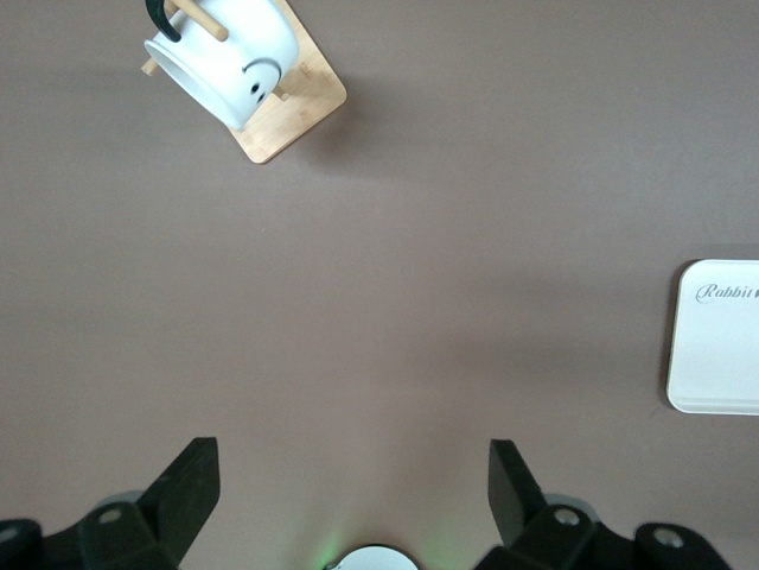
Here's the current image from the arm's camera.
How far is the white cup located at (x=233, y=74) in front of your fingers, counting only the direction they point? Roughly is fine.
0.20 m

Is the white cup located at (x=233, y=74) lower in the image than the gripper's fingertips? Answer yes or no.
no

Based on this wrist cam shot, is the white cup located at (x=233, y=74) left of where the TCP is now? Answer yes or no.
yes

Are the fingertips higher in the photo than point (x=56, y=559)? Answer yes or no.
yes

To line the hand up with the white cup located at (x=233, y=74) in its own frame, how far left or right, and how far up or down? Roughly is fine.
0.10 m to the left, 0.21 m up

